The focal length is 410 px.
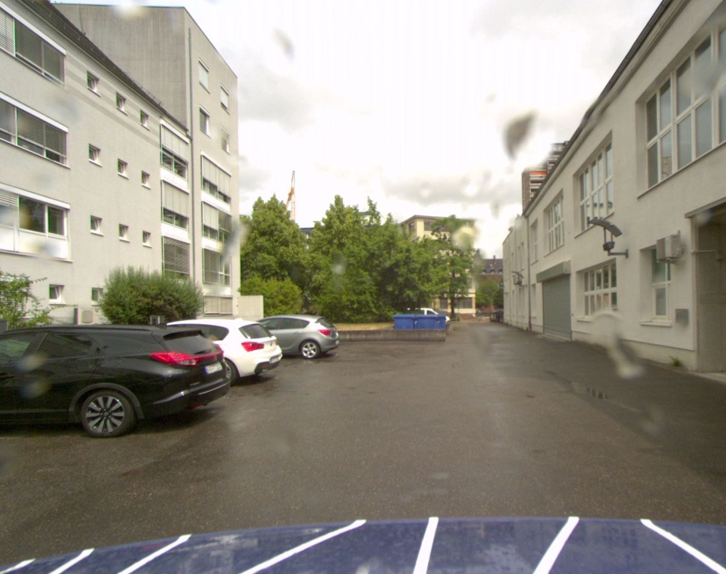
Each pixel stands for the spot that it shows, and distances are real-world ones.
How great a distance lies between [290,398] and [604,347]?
1129cm

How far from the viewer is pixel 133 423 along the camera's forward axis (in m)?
5.80

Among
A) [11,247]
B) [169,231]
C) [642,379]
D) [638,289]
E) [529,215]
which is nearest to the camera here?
[642,379]

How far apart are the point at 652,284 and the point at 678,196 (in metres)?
2.87

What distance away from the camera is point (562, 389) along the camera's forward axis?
809cm

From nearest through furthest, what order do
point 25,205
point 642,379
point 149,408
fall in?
point 149,408
point 642,379
point 25,205

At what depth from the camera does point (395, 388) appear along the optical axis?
8821mm

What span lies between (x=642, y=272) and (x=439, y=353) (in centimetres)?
765

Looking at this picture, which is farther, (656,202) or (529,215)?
(529,215)

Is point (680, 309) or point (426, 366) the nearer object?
point (680, 309)

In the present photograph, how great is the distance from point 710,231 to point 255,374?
10252 mm

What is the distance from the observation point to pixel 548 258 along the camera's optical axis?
2250 centimetres

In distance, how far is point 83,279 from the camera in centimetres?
1949

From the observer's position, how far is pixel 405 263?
2813 cm

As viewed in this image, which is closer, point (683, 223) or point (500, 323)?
point (683, 223)

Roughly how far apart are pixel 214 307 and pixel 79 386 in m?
25.2

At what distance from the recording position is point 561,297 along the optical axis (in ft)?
64.3

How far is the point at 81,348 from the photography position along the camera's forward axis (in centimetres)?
616

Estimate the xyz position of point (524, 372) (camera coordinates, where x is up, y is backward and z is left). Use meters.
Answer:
(-2.27, -10.34, -4.38)

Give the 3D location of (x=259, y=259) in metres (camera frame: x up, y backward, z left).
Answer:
(2.55, -42.62, 9.37)

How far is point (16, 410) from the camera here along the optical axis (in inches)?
237

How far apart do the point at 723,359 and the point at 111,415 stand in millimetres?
11051

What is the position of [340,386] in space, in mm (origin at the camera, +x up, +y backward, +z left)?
(-2267, -9547, 391)
